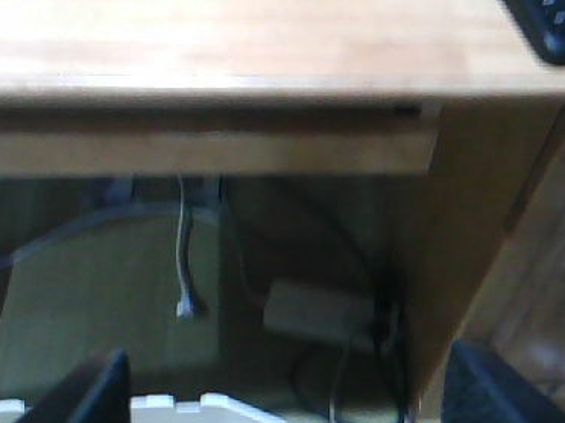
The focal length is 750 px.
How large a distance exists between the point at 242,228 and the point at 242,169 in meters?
0.77

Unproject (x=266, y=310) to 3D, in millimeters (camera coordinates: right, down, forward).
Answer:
(-25, 165, 1251)

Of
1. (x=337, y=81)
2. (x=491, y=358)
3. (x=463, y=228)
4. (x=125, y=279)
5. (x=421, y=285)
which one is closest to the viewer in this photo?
(x=491, y=358)

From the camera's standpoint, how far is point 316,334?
1216 millimetres

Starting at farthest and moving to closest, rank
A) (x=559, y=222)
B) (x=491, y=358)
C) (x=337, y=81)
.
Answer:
1. (x=559, y=222)
2. (x=337, y=81)
3. (x=491, y=358)

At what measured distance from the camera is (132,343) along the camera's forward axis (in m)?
1.23

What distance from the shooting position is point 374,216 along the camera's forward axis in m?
1.39

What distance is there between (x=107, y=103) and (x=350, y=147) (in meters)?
0.19

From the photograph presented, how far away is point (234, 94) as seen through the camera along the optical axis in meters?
0.52

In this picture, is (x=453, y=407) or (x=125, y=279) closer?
(x=453, y=407)

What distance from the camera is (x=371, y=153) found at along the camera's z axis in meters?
0.60

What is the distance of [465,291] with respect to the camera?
86.2 centimetres

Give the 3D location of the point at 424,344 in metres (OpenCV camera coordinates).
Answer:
(0.202, 0.189, 1.059)

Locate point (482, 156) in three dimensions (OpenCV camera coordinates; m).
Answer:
(0.212, -0.058, 0.792)

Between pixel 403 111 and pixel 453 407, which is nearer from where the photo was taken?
pixel 453 407

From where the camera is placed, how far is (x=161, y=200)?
4.587ft

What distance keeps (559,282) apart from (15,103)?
565 millimetres

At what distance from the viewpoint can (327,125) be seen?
0.58 metres

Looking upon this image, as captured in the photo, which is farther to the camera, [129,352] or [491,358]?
[129,352]

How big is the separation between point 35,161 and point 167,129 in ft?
0.36

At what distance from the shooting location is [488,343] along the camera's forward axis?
910 millimetres

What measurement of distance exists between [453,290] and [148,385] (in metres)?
0.53

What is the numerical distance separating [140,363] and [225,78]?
2.586 ft
